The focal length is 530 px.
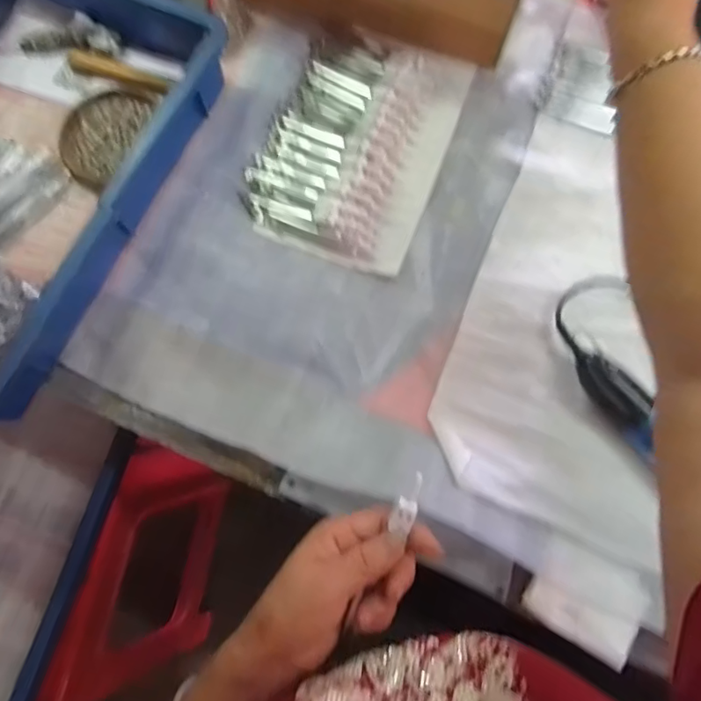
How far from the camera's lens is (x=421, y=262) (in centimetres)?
51.4

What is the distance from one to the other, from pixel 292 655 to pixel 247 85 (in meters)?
0.527

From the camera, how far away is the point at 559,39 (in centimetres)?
56.9

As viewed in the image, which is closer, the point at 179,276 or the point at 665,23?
the point at 665,23

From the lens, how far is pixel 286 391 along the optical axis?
472 millimetres

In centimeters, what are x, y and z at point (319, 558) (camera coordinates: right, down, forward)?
(-2.0, 13.6, 35.7)

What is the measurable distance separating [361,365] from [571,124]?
0.340m

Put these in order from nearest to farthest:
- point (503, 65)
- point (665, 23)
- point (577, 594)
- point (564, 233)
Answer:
point (665, 23) → point (577, 594) → point (564, 233) → point (503, 65)

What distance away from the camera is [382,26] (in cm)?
55.6

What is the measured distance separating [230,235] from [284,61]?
20.7 cm

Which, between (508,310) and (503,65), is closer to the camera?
(508,310)

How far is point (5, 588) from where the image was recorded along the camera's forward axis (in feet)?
2.012

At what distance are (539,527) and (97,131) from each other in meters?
0.564

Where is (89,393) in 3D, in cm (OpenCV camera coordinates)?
(-24.0, 3.9, 48.8)

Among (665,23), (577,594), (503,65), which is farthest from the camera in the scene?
(503,65)

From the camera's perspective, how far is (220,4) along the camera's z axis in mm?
541

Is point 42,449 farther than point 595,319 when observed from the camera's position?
Yes

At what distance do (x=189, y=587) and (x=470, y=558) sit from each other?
24.82 inches

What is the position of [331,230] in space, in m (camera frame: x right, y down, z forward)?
(-0.018, -0.113, 0.491)

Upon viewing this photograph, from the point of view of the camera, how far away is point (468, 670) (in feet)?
1.045

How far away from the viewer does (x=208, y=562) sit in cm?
91.9

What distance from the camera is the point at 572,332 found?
477mm

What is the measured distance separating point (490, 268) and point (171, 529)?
904 millimetres
